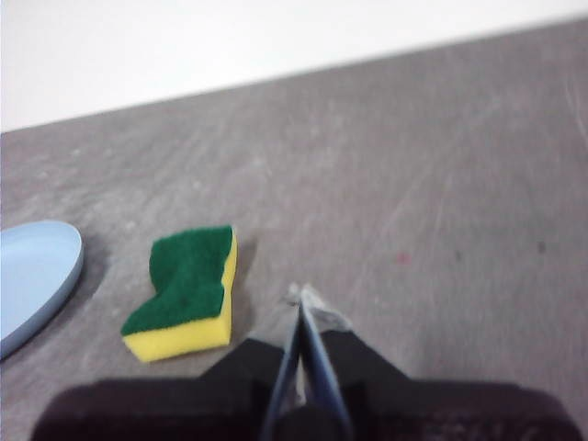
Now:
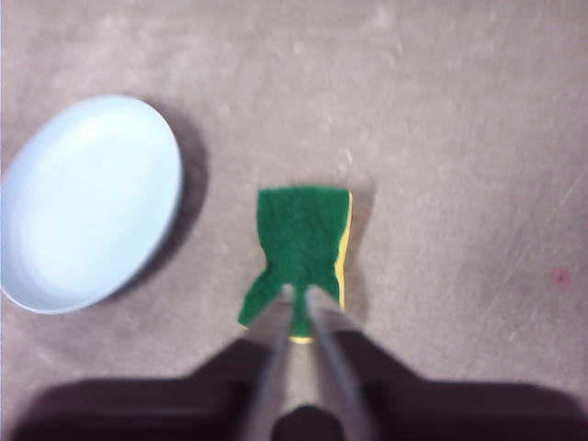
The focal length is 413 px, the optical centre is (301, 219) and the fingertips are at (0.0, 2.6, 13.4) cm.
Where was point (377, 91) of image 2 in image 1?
[255, 194]
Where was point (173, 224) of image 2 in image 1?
[64, 297]
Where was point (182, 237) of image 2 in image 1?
[71, 315]
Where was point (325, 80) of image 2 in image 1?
[216, 195]
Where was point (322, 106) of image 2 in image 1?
[213, 208]
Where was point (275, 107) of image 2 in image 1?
[174, 216]
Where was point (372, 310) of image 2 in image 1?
[258, 316]
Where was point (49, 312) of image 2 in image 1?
out of view
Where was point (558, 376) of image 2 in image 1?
[419, 314]
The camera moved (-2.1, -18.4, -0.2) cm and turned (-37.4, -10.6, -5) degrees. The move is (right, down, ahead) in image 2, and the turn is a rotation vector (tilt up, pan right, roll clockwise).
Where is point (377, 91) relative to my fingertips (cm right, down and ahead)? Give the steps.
In image 1: (255, 194)
Lens distortion: small
Without the rotation = (255, 194) rotated by (37.4, 10.6, 5) degrees = (350, -140)
Shift in y = -140 - 91 = -231 px
Pixels from centre = -140 - 219 = -359 px
Depth = (focal length · move down - pixels from centre · move ahead) / shift = (413 · (-18.4) - (-359) · (-0.2)) / (-231) = (-7599.2 - 71.8) / (-231) = -7671 / (-231) = 33.2 cm
Right of the camera = (x - centre x) · depth / focal length = (377 - 301) · 33.2 / 413 = 6.1 cm
Down from the camera = (y - centre y) · depth / focal length = (91 - 219) · 33.2 / 413 = -10.3 cm
From the fingertips = (right, down, depth) - fingertips = (6.1, -10.3, 33.2) - (0.0, 2.6, 13.4) = (6.1, -12.9, 19.8) cm
Between the fingers? no
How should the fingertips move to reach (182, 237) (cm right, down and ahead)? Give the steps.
In image 1: (71, 315)
Lens distortion: small
Without the rotation = (71, 315) rotated by (37.4, 10.6, 5) degrees = (155, 17)
Shift in y = 17 - 237 = -220 px
Pixels from centre = 17 - 219 = -202 px
Depth = (focal length · move down - pixels from centre · move ahead) / shift = (413 · (-18.4) - (-202) · (-0.2)) / (-220) = (-7599.2 - 40.4) / (-220) = -7639.6 / (-220) = 34.7 cm
Right of the camera = (x - centre x) · depth / focal length = (182 - 301) · 34.7 / 413 = -10.0 cm
Down from the camera = (y - centre y) · depth / focal length = (237 - 219) · 34.7 / 413 = 1.5 cm
From the fingertips = (right, down, depth) - fingertips = (-10.0, 1.5, 34.7) - (0.0, 2.6, 13.4) = (-10.0, -1.1, 21.3) cm
Between the fingers? no
